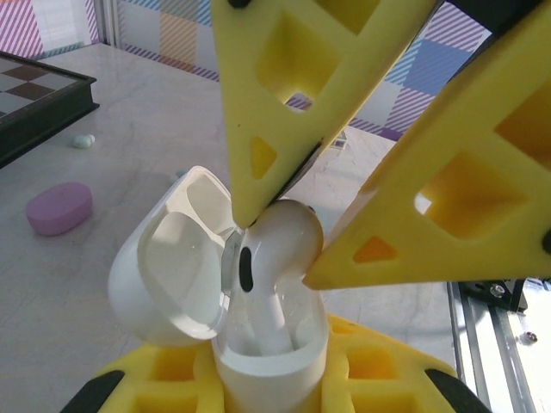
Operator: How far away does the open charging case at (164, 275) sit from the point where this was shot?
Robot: 2.2 inches
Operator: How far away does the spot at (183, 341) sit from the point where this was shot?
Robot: 2.0 inches
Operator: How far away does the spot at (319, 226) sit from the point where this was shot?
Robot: 2.5 inches
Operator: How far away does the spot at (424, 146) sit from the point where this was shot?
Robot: 1.7 inches
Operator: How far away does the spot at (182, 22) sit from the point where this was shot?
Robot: 27.9 inches
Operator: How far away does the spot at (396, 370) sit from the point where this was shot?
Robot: 2.4 inches
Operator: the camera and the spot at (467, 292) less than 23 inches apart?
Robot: yes
